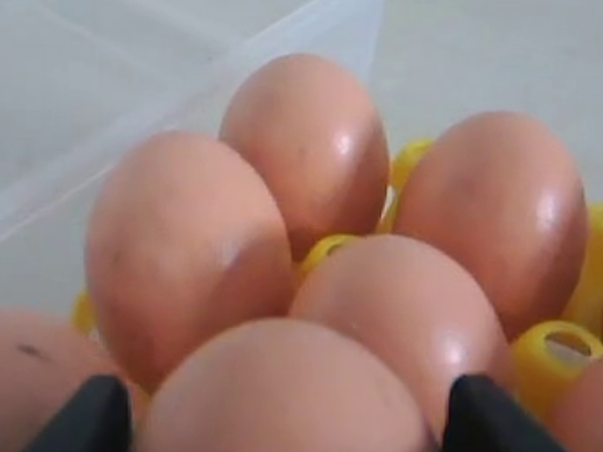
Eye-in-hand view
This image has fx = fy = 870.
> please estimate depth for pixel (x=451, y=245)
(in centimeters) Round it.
18 cm
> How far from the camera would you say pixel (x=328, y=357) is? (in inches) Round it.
4 in
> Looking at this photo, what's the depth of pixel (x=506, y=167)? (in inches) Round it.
7 in
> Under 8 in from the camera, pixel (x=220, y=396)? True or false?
true
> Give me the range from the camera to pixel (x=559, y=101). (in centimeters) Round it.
33 cm
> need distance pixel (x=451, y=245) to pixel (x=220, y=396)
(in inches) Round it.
4 in
